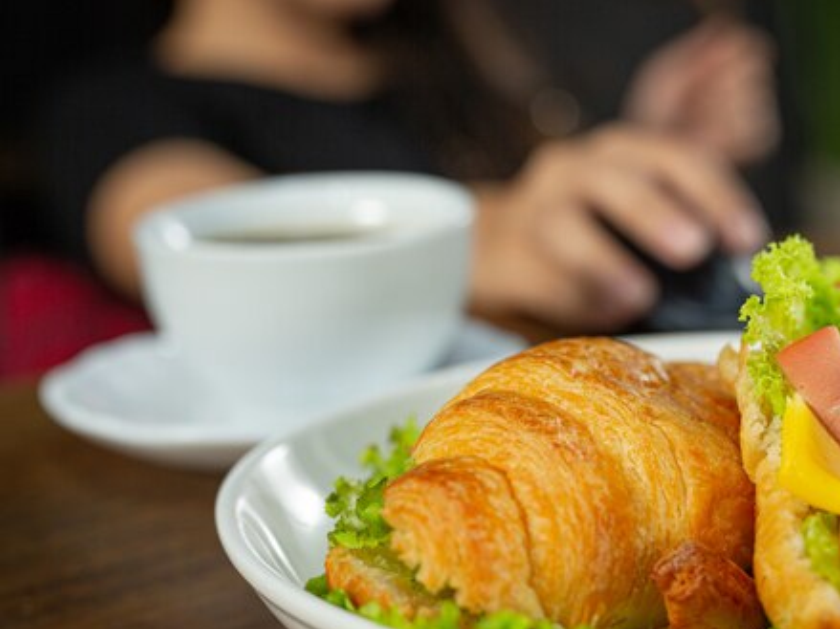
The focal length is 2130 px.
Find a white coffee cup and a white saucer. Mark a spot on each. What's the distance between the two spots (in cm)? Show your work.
White coffee cup: at (309, 285), depth ~ 70.7 cm
White saucer: at (180, 406), depth ~ 74.0 cm
Difference across the image ~ 6.3 cm
Depth difference = 74.0 - 70.7 = 3.3 cm
Straight-line distance = sqrt(difference across the image**2 + depth difference**2) = sqrt(6.3**2 + 3.3**2) = 7.1 cm
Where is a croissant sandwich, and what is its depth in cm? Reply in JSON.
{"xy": [574, 503], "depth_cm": 44.9}
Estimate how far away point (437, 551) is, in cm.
43.2
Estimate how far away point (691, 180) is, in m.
0.896
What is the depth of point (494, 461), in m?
0.454
